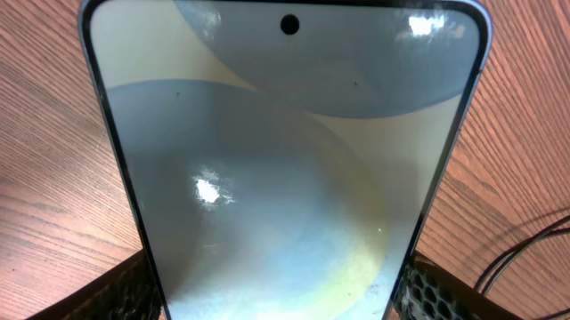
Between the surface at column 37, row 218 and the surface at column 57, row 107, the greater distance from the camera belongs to the surface at column 37, row 218.
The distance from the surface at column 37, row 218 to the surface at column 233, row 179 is 11.1 inches.
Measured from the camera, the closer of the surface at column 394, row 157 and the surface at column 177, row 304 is the surface at column 394, row 157.
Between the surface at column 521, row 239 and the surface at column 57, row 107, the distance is 17.4 inches.
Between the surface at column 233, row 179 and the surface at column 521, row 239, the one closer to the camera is the surface at column 233, row 179.
